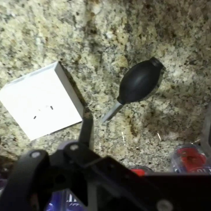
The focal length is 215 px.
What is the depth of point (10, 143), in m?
0.433
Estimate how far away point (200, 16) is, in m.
0.345
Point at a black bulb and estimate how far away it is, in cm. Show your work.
Position in the image: (140, 81)
Edge pixels: (122, 78), (138, 101)
Size in the image = sqrt((138 - 122)**2 + (101 - 78)**2) = 28 px
Actual size ~ 4.7 cm
Depth = focal length * actual size / size in the image = 215 * 4.7 / 28 = 36.1 cm
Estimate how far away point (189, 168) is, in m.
0.410
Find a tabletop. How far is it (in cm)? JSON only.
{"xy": [187, 35], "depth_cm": 35.8}
